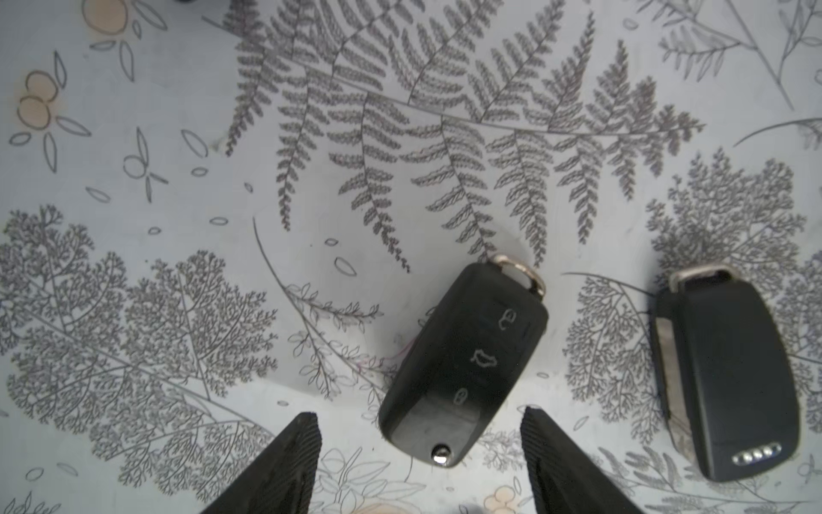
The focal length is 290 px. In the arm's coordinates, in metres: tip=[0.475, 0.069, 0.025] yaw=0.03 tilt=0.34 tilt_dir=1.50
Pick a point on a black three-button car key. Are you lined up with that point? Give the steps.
Black three-button car key: pixel (463, 360)
Going straight down, the gripper lands at: (416, 422)
Error right in the image ≈ 0.014 m
Error up in the image ≈ 0.023 m
Image right, in the arm's axes = (cos(yaw), sin(yaw)) = (cos(0.03), sin(0.03)) = (1.000, 0.030)
Image up, in the arm's axes = (-sin(yaw), cos(yaw)) = (-0.030, 1.000)
Move = error right × image right + error up × image up = 0.014 × (1.000, 0.030) + 0.023 × (-0.030, 1.000) = (0.013, 0.023) m
Target = tip + move = (0.475, 0.069) + (0.013, 0.023) = (0.488, 0.092) m
Distance to move = √(0.013² + 0.023²) = 0.026 m
Lined up (within 0.02 m)? 0.026 ≥ 0.02, so no
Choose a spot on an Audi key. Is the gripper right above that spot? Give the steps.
Audi key: pixel (728, 373)
Going straight down, the gripper lands at: (416, 422)
Error right in the image ≈ 0.098 m
Error up in the image ≈ 0.017 m
Image right, in the arm's axes = (cos(yaw), sin(yaw)) = (cos(0.03), sin(0.03)) = (1.000, 0.030)
Image up, in the arm's axes = (-sin(yaw), cos(yaw)) = (-0.030, 1.000)
Move = error right × image right + error up × image up = 0.098 × (1.000, 0.030) + 0.017 × (-0.030, 1.000) = (0.097, 0.020) m
Target = tip + move = (0.475, 0.069) + (0.097, 0.020) = (0.572, 0.089) m
Distance to move = √(0.097² + 0.020²) = 0.099 m
Lined up (within 0.02 m)? 0.099 ≥ 0.02, so no
